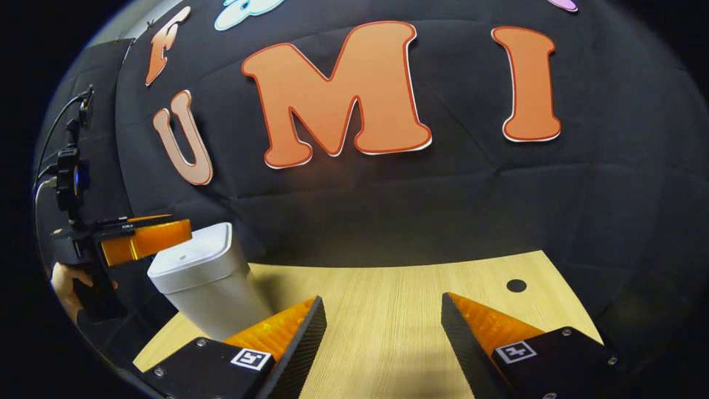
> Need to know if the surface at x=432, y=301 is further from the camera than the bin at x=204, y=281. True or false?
true
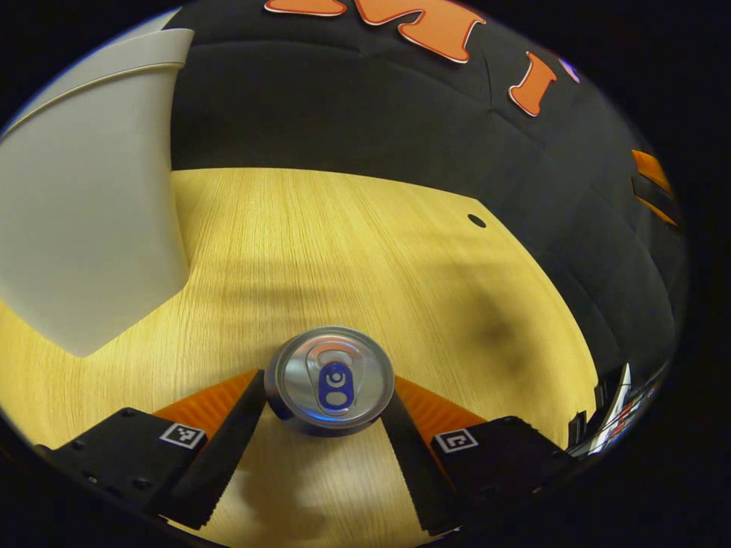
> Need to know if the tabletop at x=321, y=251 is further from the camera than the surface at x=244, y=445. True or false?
true
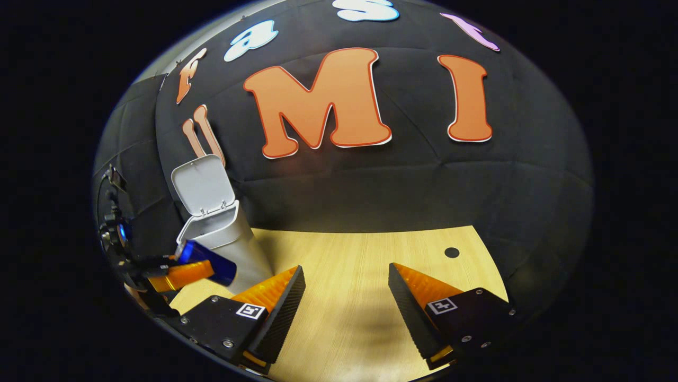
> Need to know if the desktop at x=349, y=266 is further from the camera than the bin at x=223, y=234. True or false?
true
